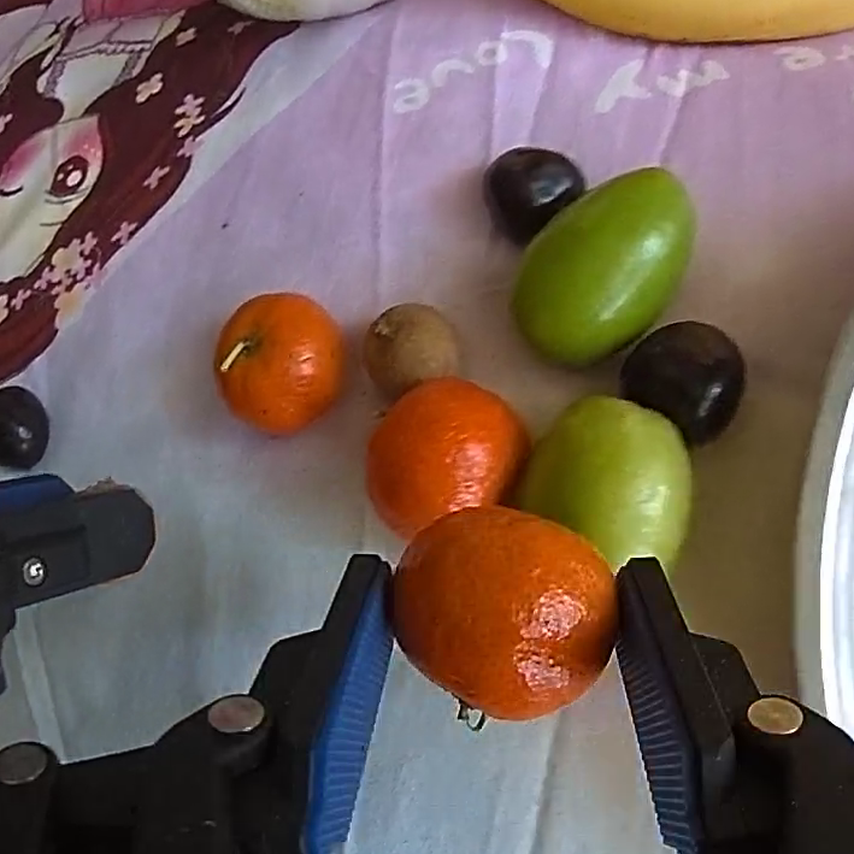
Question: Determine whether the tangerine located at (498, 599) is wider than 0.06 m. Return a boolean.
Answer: false

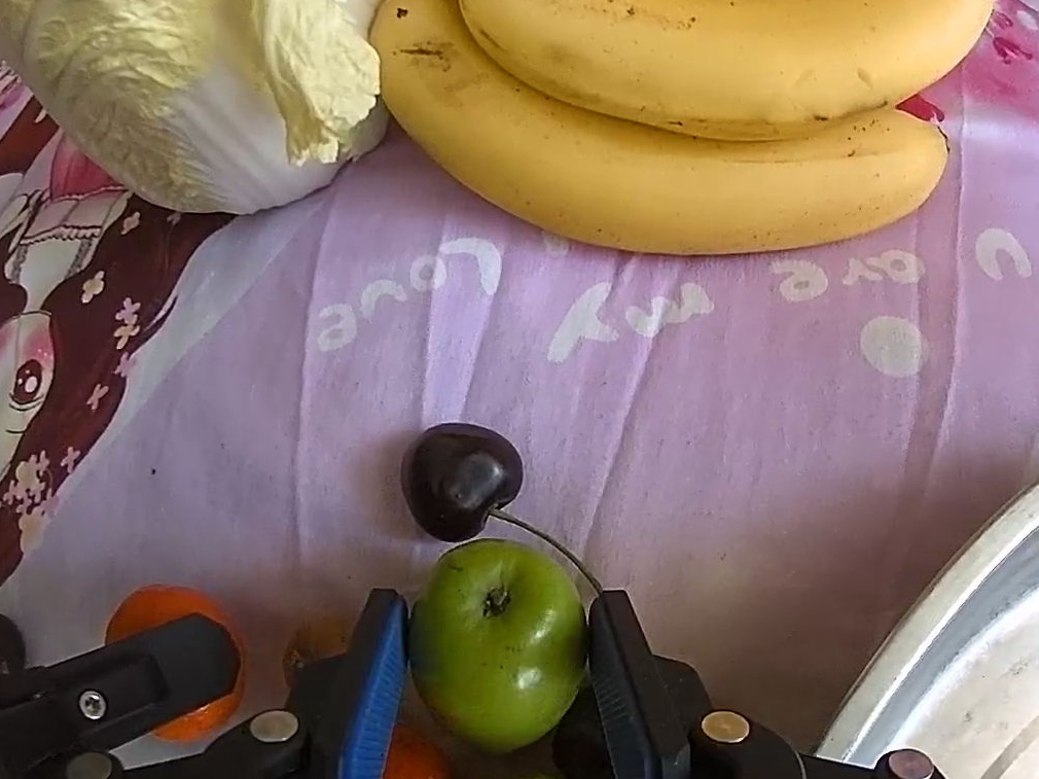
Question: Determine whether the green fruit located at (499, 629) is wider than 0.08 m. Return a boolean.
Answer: false

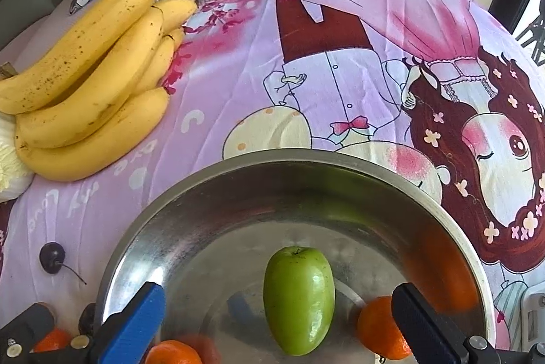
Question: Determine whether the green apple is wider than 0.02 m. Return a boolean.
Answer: true

